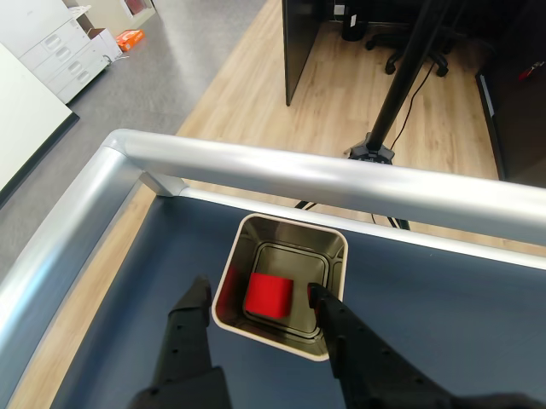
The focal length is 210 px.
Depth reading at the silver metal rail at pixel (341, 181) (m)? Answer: 0.15
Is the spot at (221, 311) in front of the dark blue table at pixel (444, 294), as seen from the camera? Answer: Yes
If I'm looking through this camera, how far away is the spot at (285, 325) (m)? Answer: 0.18
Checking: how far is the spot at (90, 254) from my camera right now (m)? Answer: 0.16
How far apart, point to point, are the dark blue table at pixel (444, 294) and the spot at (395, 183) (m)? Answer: 0.12
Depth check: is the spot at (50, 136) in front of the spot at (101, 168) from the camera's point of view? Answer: No
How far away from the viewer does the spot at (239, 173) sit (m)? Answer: 0.16
